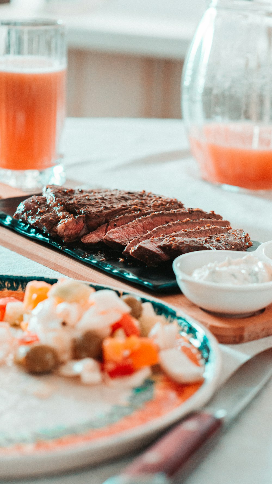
**Question:** Distance, the red knife handle at (176, 446) to the green olive at (40, 359)?
a. 11.8 cm
b. 16.8 cm
**Answer:** a. 11.8 cm

**Question:** With the gripper opened to 4 cm, will the red knife handle fit between the fingers?
a. No
b. Yes
**Answer:** b. Yes

**Question:** How wide do my fingers need to spread to hold the green olive at (40, 359)?
**Answer:** 1.8 cm.

